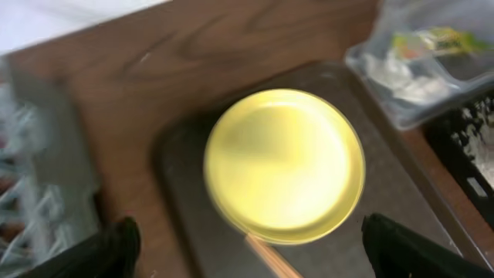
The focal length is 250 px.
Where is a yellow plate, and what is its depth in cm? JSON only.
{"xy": [285, 167], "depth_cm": 31.4}
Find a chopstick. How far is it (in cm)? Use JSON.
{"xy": [275, 262], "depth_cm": 27.9}
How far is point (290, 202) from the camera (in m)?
0.30
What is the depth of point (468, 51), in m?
0.36
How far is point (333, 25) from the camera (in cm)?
39.1
